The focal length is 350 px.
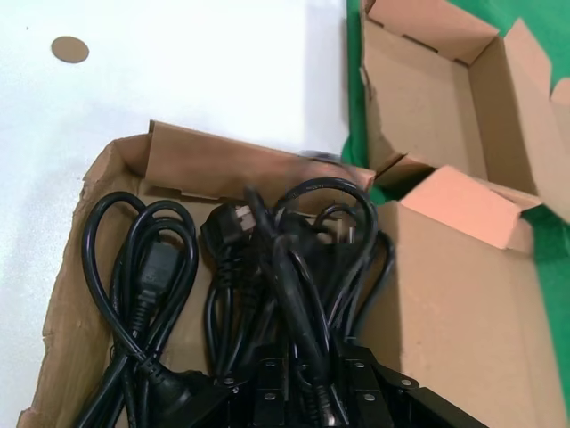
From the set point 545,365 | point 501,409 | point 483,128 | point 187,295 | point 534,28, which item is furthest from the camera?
point 534,28

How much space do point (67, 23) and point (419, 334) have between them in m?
0.384

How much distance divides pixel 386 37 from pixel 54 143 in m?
0.383

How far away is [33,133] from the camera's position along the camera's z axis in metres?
0.252

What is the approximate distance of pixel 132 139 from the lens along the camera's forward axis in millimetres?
227

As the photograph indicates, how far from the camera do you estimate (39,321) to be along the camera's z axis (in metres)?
0.217

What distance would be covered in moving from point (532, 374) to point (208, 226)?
0.337 meters

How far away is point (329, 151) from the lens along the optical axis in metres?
0.345

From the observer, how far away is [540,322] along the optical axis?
1.197ft

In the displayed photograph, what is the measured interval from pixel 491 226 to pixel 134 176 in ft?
1.102

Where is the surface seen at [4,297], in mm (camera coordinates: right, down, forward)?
(-175, 50, 214)

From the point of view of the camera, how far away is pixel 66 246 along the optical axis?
0.649ft

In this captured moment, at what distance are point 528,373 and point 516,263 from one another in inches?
4.38

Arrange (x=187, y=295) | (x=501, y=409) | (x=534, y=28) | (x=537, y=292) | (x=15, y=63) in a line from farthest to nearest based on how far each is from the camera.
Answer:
1. (x=534, y=28)
2. (x=537, y=292)
3. (x=501, y=409)
4. (x=15, y=63)
5. (x=187, y=295)

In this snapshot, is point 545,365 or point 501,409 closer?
point 501,409

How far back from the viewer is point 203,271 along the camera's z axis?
26.2 cm

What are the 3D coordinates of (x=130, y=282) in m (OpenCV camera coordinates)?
(-0.101, 0.043, 0.224)

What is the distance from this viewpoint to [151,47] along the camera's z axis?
0.313 m

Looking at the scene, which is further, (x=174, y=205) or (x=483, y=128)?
(x=483, y=128)

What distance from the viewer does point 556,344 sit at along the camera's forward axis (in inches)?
14.21

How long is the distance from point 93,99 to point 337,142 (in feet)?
0.722

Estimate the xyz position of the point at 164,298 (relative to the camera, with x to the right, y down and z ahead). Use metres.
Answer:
(-0.081, 0.054, 0.229)
